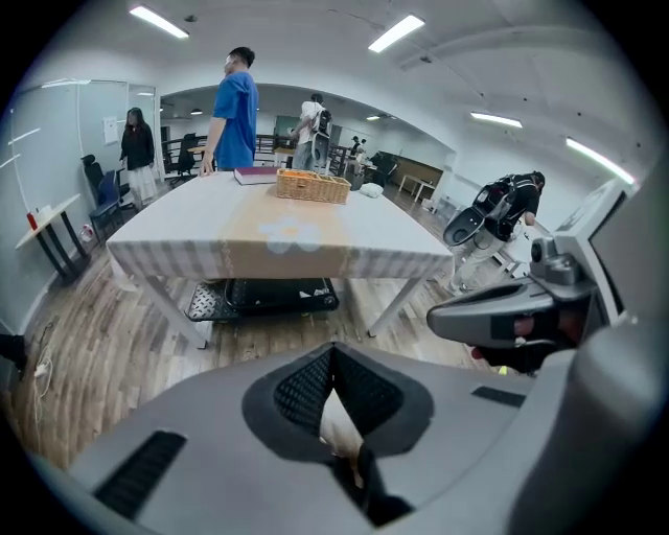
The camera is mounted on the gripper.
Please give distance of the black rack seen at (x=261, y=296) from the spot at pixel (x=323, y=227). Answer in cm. 65 cm
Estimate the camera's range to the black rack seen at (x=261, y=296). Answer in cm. 89 cm
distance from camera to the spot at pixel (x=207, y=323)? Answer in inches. 33 in
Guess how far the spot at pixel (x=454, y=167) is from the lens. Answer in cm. 384 cm
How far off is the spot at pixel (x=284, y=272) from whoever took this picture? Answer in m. 0.43 m
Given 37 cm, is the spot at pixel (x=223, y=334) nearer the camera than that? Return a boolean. false
